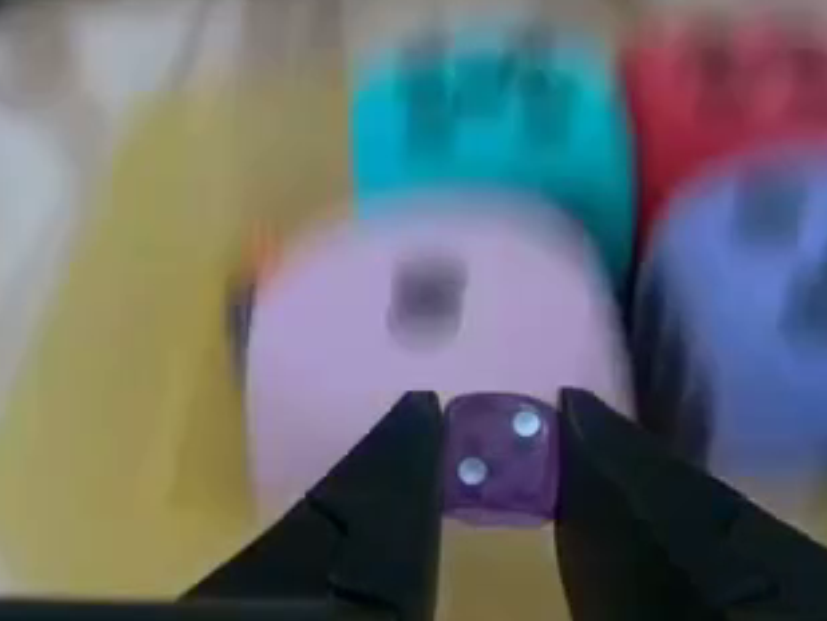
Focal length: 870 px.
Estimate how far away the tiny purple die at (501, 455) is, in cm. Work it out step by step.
Physical size ~ 1.5 cm
Opposite edges: (501, 394), (501, 525)
Size in the image = 525 - 394 = 131 px
Distance from the camera = focal length * physical size / size in the image = 870 * 1.5 / 131 = 10.0 cm
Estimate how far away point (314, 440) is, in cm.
17.3
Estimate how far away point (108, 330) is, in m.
0.310
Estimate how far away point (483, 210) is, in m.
0.212
